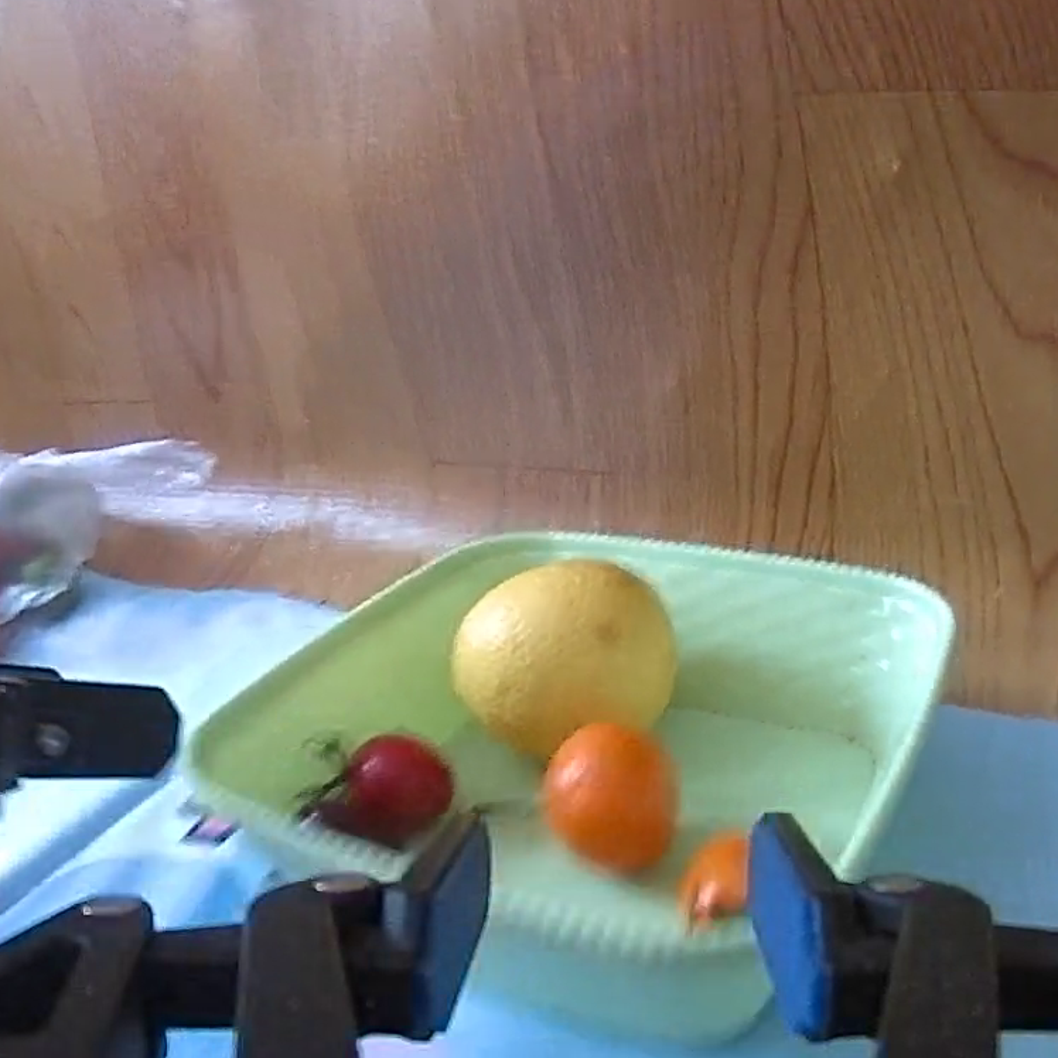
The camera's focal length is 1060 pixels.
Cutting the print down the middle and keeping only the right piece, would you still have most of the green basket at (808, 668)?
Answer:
yes
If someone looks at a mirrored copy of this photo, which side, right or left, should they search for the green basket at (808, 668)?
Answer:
left
